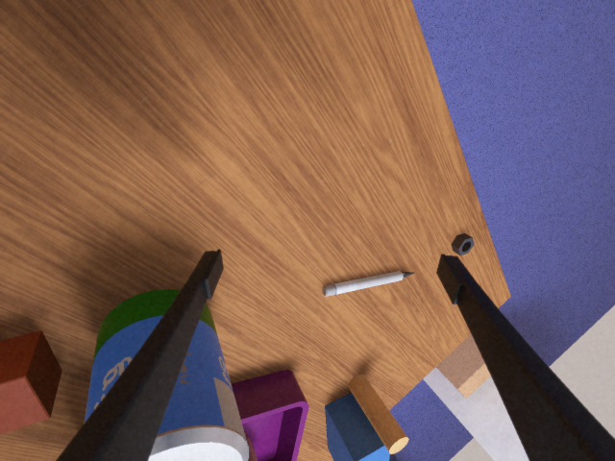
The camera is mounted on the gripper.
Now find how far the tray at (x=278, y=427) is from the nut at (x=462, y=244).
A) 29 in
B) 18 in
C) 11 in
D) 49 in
C
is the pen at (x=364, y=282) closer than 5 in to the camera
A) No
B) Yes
A
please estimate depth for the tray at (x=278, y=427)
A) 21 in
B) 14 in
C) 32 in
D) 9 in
B
